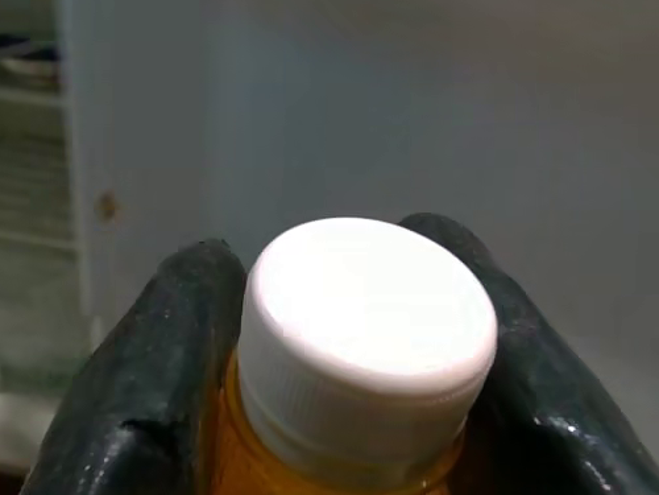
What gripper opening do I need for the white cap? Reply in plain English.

Maybe 28mm.

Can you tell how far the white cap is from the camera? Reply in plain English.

I'd say 57mm.

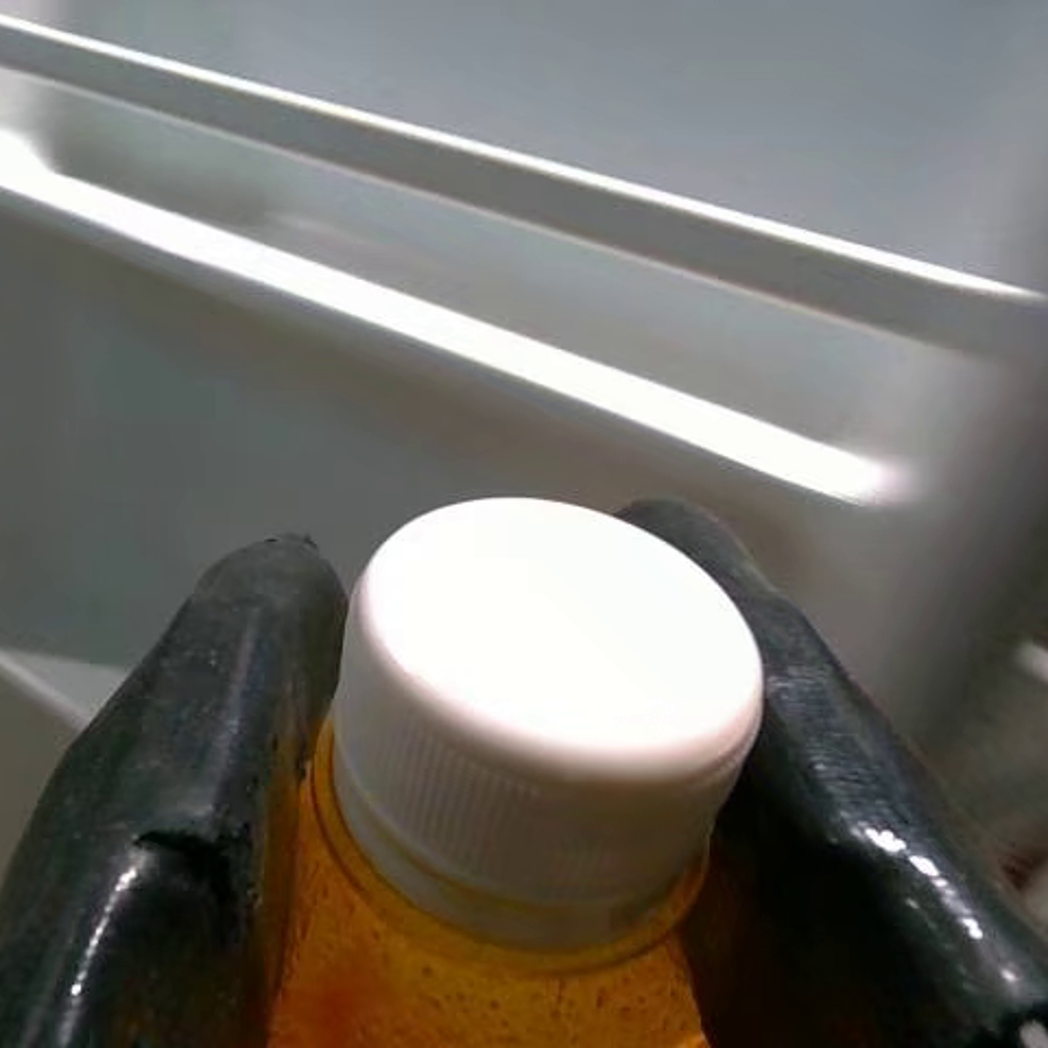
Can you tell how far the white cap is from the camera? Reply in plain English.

I'd say 56mm.

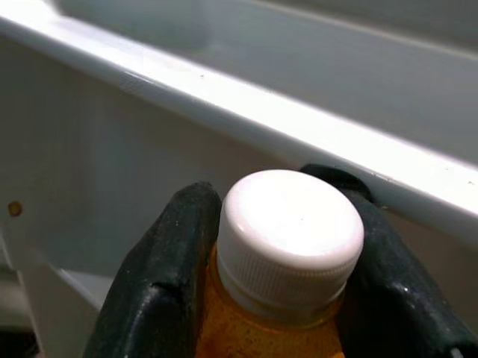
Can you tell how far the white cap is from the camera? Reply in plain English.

I'd say 57mm.

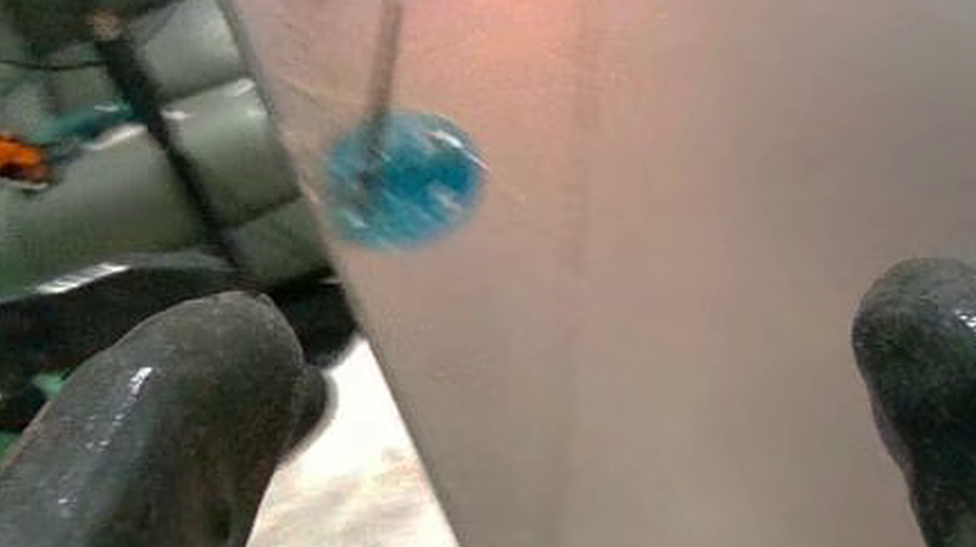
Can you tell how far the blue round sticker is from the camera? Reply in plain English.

I'd say 437mm.

